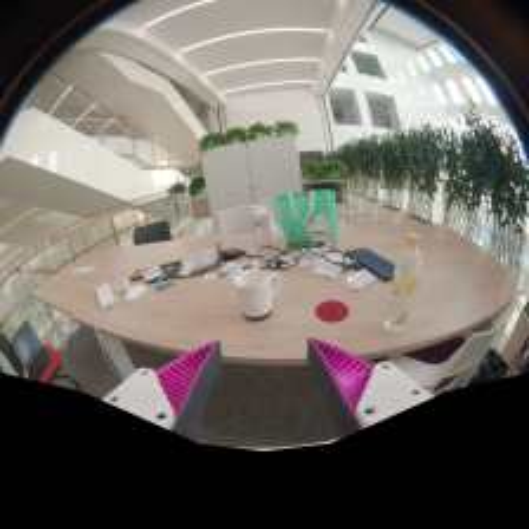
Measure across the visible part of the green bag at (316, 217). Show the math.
Actual size: about 26.1 cm
Endpoints: (281, 222), (337, 215)
Size in pixels = sqrt((337 - 281)^2 + (222 - 215)^2) = 56 px
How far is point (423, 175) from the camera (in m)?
2.102
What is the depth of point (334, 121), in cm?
558.6
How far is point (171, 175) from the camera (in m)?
5.463
